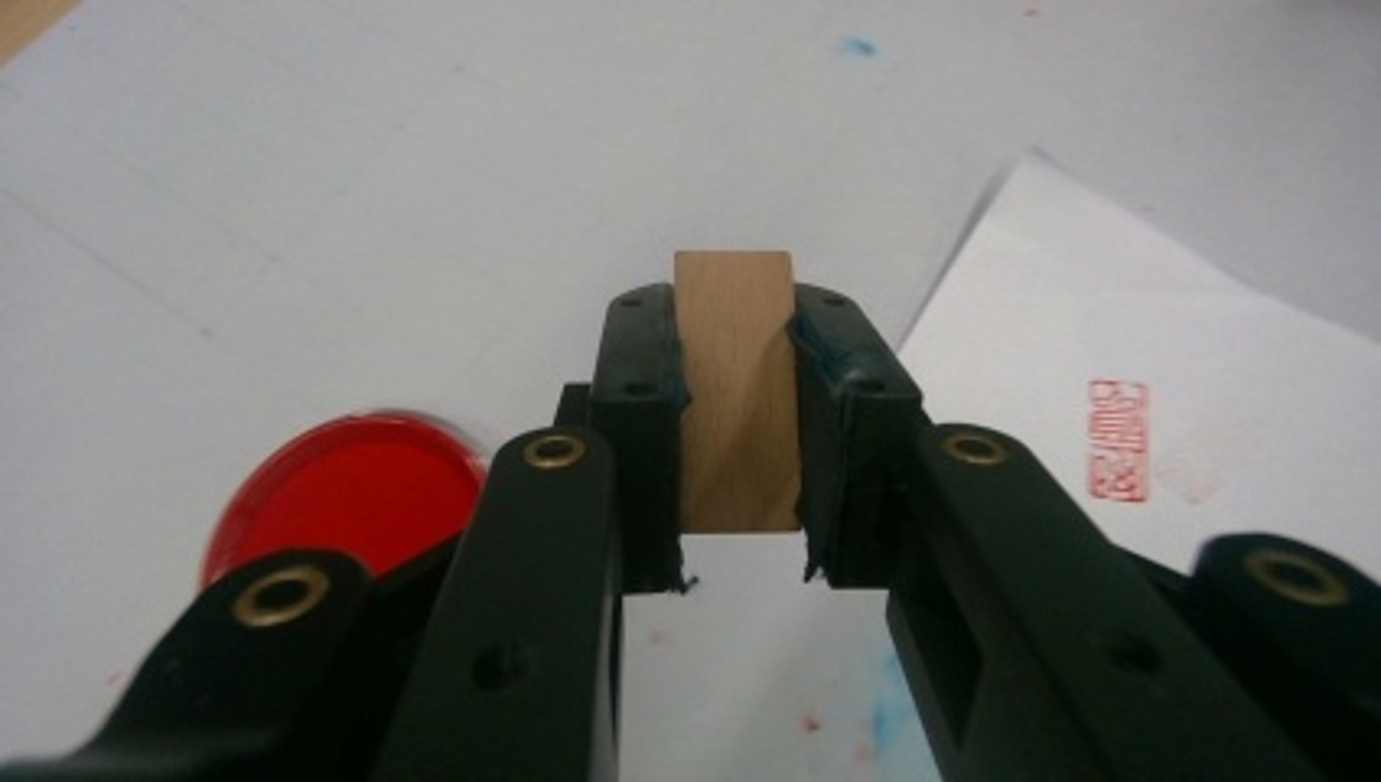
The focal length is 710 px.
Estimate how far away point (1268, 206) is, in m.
0.204
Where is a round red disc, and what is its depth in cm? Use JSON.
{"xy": [366, 490], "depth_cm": 17.9}
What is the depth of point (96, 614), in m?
0.184
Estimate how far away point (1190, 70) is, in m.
0.223
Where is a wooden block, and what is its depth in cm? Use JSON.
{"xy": [734, 288], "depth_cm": 9.6}
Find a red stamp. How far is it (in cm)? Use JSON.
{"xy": [1118, 399], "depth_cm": 18.5}
